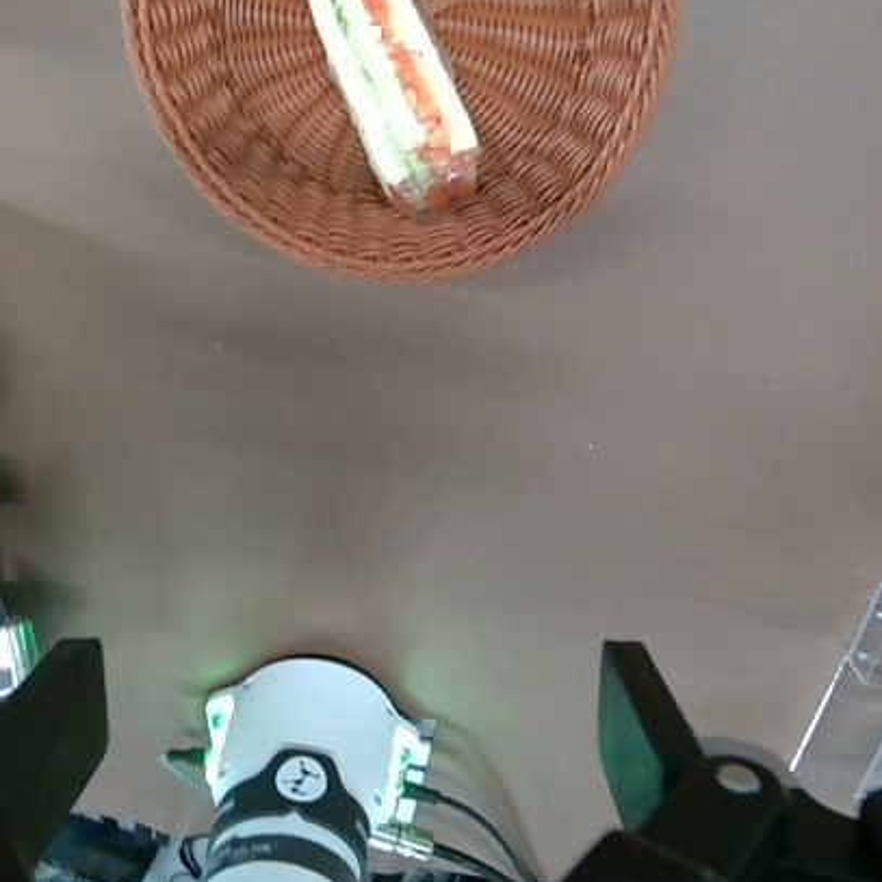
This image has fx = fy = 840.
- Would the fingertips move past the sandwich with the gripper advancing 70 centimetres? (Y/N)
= Y
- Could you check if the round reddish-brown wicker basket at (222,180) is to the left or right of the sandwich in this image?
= left
